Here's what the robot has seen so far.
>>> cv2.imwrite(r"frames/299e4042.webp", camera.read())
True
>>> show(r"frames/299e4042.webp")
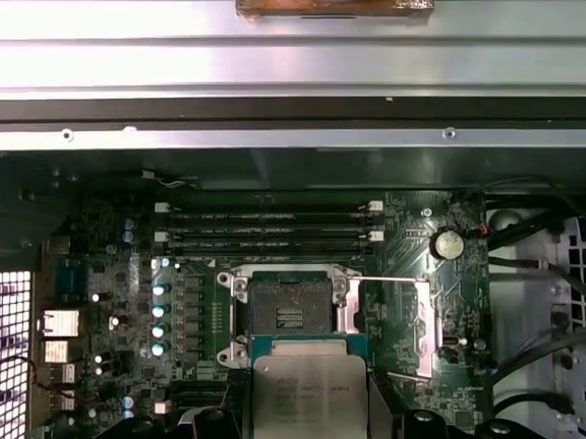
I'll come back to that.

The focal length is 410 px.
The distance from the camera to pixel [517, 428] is 0.104 m.
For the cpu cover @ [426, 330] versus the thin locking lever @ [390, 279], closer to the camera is the cpu cover.
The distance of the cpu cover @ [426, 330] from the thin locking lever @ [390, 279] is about 0.054 m.
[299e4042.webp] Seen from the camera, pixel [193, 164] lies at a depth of 0.226 m.
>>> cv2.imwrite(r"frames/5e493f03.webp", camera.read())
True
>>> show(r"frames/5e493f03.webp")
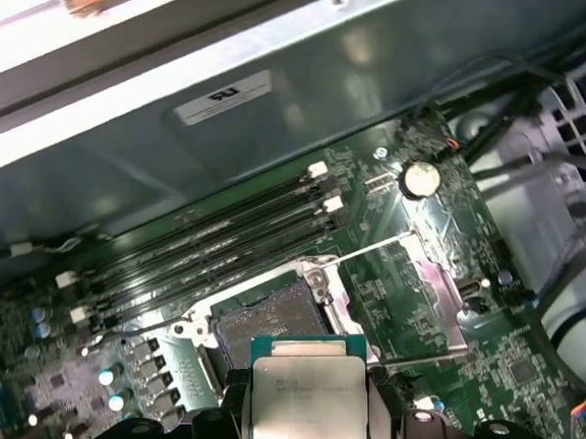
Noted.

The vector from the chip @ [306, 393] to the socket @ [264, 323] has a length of 0.077 m.
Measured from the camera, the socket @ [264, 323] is 0.222 m away.
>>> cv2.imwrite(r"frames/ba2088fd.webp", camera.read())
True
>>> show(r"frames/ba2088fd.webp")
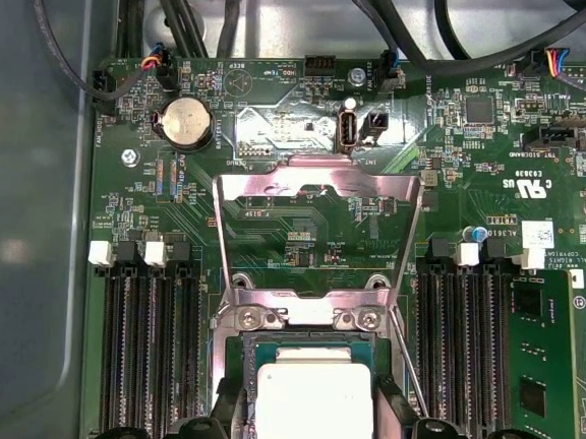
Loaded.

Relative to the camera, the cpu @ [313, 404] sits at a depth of 0.131 m.
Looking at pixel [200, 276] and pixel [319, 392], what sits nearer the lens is pixel [319, 392].
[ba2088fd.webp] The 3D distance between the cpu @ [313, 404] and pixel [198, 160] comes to 0.104 m.
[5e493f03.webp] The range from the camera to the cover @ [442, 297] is 0.225 m.
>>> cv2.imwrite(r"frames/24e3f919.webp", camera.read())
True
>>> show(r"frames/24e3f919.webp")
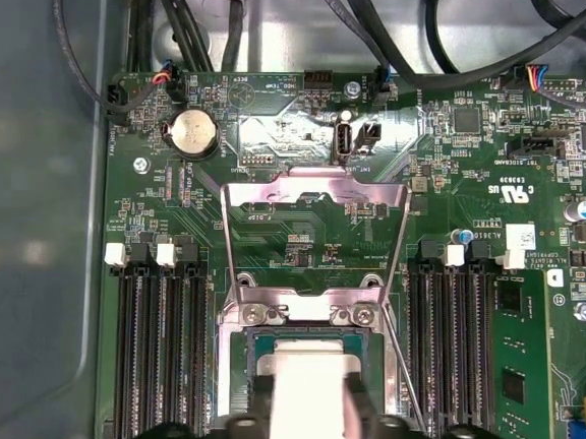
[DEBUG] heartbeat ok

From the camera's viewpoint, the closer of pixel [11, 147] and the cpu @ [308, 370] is pixel [11, 147].
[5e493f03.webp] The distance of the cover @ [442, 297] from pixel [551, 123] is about 0.128 m.
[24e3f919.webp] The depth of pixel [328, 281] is 0.175 m.
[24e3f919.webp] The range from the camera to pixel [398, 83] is 0.186 m.
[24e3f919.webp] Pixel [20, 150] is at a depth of 0.126 m.
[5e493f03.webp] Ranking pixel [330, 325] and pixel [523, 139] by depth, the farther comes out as pixel [523, 139].
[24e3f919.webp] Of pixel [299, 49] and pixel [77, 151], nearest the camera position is pixel [77, 151].
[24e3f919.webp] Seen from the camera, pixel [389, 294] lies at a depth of 0.175 m.
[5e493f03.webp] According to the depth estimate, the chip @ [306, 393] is 0.148 m from the camera.
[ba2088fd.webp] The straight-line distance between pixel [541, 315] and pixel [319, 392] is 0.082 m.
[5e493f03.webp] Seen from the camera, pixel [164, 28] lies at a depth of 0.084 m.
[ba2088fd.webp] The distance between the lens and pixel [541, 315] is 0.140 m.
